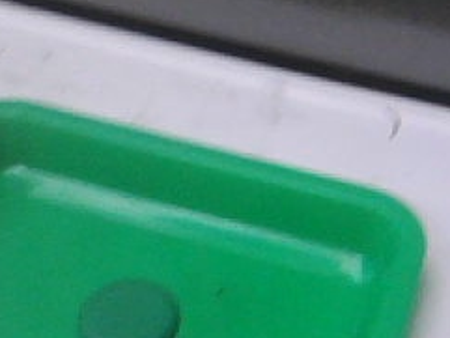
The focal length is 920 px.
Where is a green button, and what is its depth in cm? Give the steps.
Location: (131, 316)
Edges: (79, 326), (178, 326)
Span in pixels = 178 - 79 = 99 px
Actual span ≈ 3.6 cm
Distance from the camera = focal length × actual span / span in pixels = 920 × 3.6 / 99 = 33.5 cm
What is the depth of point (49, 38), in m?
0.588
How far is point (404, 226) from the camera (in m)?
0.458
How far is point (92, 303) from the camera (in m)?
0.344
